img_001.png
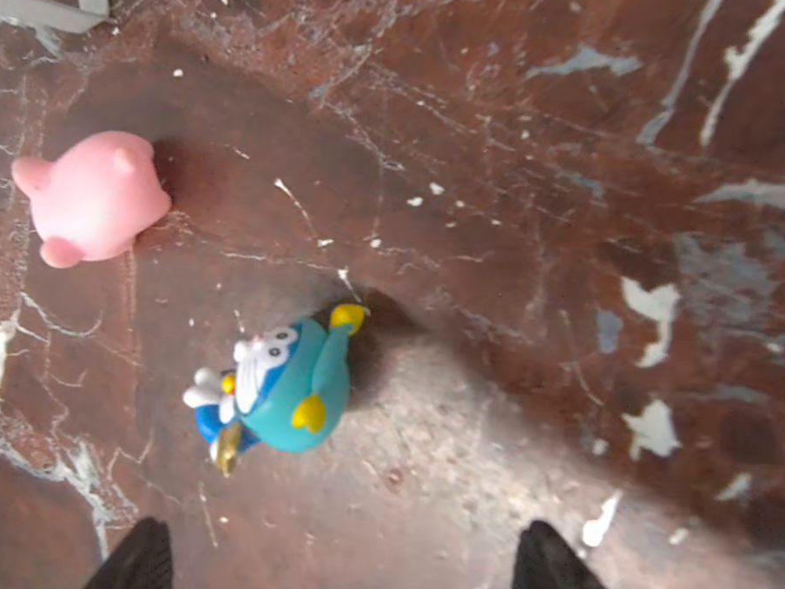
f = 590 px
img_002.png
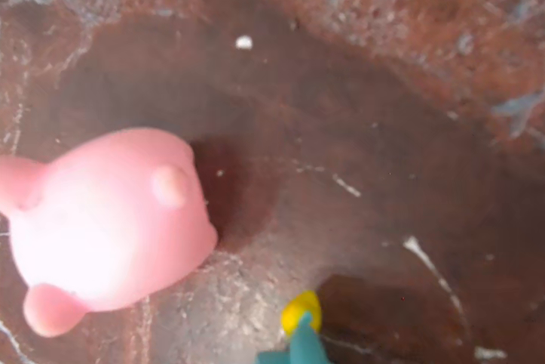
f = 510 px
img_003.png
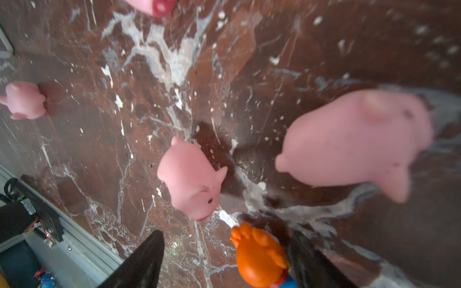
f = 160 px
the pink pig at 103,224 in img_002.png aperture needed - 3.0 cm.
